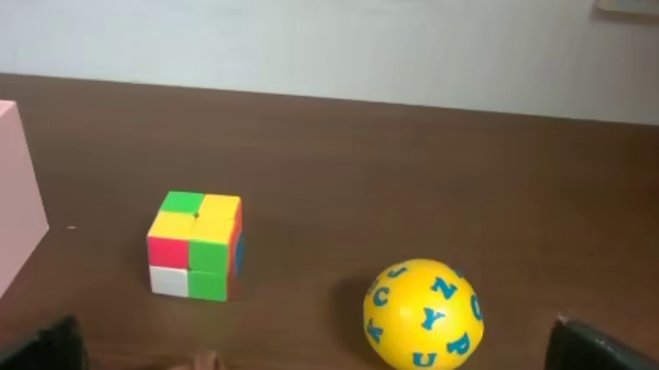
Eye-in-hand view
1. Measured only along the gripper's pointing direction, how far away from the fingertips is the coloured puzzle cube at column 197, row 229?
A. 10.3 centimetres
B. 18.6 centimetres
B.
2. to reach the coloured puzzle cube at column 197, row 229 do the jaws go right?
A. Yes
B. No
B.
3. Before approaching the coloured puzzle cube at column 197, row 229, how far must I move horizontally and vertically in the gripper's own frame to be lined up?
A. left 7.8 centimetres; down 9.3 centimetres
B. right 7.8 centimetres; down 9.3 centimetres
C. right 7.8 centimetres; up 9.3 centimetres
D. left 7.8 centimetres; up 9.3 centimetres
A.
